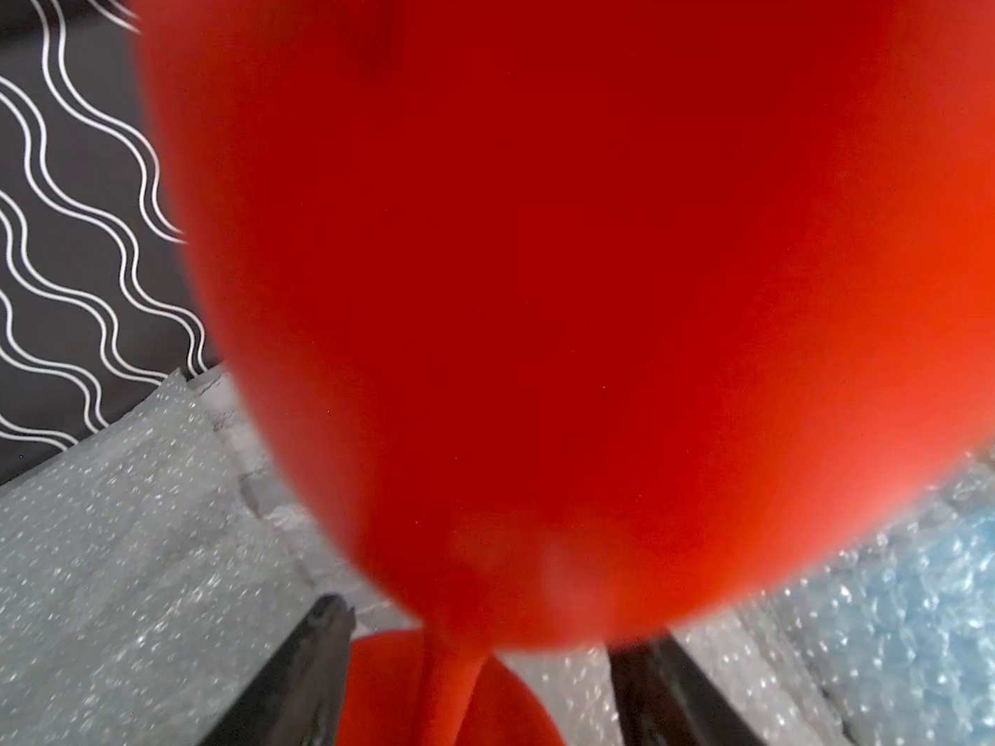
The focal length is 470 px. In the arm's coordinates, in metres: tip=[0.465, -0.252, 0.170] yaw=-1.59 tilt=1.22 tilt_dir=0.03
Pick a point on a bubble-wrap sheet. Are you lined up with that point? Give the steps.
Bubble-wrap sheet: at (31, 661)
Going straight down, the gripper lands at: (534, 739)
Error right in the image ≈ -0.273 m
Error up in the image ≈ 0.036 m
Image right, in the arm's axes = (cos(yaw), sin(yaw)) = (cos(-1.59), sin(-1.59)) = (-0.019, -1.000)
Image up, in the arm's axes = (-sin(yaw), cos(yaw)) = (1.000, -0.019)
Move = error right × image right + error up × image up = -0.273 × (-0.019, -1.000) + 0.036 × (1.000, -0.019) = (0.041, 0.272) m
Target = tip + move = (0.465, -0.252) + (0.041, 0.272) = (0.506, 0.020) m
Length of the move = √(0.041² + 0.272²) = 0.275 m
Lined up (within 0.02 m)? 0.275 ≥ 0.02, so no
